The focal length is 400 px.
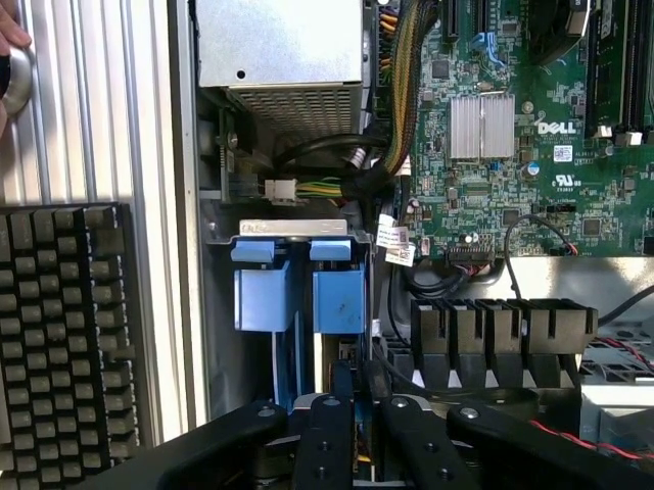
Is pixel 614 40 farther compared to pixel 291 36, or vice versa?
pixel 614 40

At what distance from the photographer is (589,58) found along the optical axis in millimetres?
279

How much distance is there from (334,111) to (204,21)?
68 mm

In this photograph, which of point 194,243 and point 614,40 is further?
point 614,40

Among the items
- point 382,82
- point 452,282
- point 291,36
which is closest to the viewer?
point 291,36

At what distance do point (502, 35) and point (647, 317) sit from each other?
238 mm

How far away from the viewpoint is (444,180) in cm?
29.5

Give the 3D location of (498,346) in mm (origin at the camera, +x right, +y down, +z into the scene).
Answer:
(98, 56, 229)

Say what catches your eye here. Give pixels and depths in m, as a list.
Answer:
- keyboard (61, 338): 0.314 m
- disk (337, 296): 0.169 m

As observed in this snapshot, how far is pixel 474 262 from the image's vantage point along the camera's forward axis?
0.297 m

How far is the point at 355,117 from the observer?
20.5cm

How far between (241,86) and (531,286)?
10.34 inches

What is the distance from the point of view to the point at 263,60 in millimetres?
152

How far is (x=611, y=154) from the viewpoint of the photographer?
0.285 meters

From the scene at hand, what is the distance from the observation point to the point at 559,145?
28.8cm

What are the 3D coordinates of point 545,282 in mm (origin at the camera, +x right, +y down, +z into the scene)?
(169, 25, 309)

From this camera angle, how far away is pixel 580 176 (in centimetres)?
28.9

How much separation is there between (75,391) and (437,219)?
0.315m
